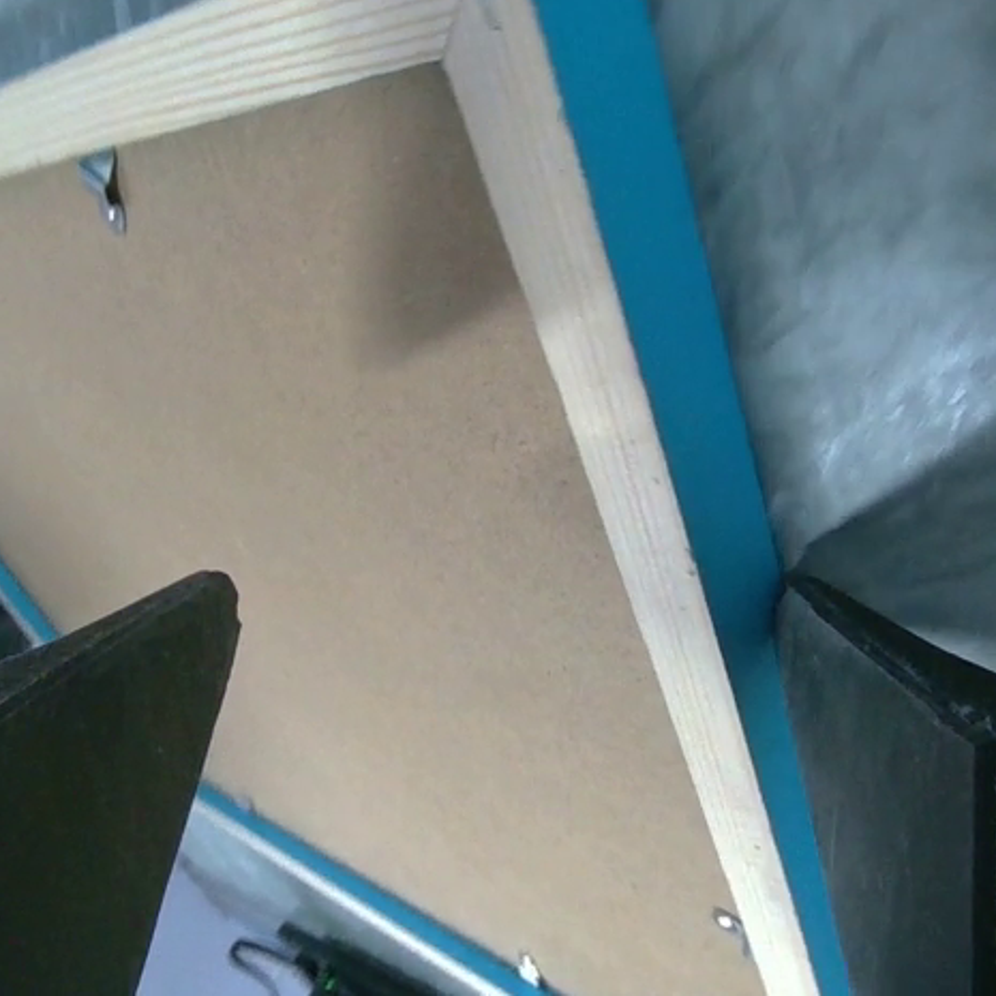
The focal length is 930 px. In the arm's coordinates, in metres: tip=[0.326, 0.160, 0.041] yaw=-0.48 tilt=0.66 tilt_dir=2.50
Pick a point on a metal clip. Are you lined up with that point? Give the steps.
Metal clip: at (103, 161)
Spot straight below the gripper: (576, 522)
Gap right in the picture ≈ -0.115 m
Gap up in the picture ≈ 0.035 m
Picture right, in the arm's axes = (cos(yaw), sin(yaw)) = (cos(-0.48), sin(-0.48)) = (0.887, -0.462)
Picture up, in the arm's axes = (-sin(yaw), cos(yaw)) = (0.462, 0.887)
Move = gap right * picture right + gap up * picture up = -0.115 * (0.887, -0.462) + 0.035 * (0.462, 0.887) = (-0.086, 0.084) m
New position = tip + move = (0.326, 0.160) + (-0.086, 0.084) = (0.240, 0.244) m
Length of the move = sqrt((-0.086)^2 + 0.084^2) = 0.120 m
Lined up (within 0.02 m)? 0.120 >= 0.02, so no
